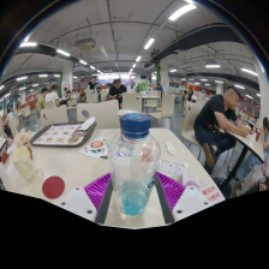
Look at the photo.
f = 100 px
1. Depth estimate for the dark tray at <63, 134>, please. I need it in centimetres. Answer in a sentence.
The camera sees the dark tray at <63, 134> at a depth of 49.1 cm.
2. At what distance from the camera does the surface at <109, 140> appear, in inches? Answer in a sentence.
The distance from the camera to the surface at <109, 140> is 18.6 in.
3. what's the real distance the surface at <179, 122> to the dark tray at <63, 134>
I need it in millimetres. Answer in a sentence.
The real-world distance between the surface at <179, 122> and the dark tray at <63, 134> is approximately 3257 mm.
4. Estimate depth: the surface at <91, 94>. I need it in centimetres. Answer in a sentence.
The z-distance from the camera to the surface at <91, 94> is 312.0 cm.
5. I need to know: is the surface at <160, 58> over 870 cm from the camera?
Nope.
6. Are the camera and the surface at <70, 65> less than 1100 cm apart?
Yep.
